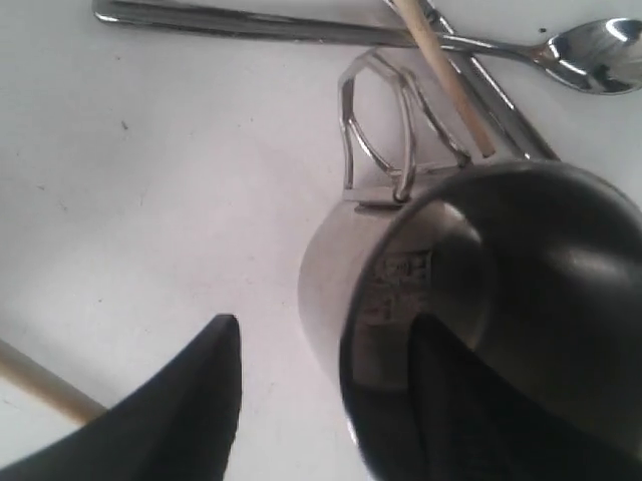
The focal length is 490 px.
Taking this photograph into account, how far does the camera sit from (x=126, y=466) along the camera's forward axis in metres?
0.061

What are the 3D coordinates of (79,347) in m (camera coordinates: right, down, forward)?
(-0.077, 0.041, 0.160)

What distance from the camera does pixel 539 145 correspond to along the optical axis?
193 mm

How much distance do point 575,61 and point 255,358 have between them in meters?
0.162

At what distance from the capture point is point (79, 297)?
160 millimetres

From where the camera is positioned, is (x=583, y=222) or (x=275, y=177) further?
(x=275, y=177)

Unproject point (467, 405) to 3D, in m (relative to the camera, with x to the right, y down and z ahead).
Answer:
(0.024, 0.030, 0.080)

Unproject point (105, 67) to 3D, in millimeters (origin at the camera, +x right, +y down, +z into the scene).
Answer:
(-69, -49, 161)

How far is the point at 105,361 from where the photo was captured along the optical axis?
16.2 cm

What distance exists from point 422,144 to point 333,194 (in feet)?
0.130

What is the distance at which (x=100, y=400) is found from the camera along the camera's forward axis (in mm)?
162

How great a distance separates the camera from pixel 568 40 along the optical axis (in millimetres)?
188

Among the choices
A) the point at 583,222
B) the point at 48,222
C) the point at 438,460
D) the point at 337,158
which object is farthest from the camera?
the point at 337,158

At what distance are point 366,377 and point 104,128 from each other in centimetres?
12.4

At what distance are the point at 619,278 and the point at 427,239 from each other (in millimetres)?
65

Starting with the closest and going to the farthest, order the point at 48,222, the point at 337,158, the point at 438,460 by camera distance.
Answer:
the point at 438,460 → the point at 48,222 → the point at 337,158

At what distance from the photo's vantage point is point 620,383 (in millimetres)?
139

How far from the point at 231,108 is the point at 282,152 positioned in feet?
0.075

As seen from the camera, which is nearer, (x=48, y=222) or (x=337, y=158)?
(x=48, y=222)

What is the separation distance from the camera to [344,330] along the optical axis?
0.099m

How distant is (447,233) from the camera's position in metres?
0.188

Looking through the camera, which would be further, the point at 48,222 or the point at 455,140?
the point at 455,140

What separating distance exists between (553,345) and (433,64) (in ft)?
0.336
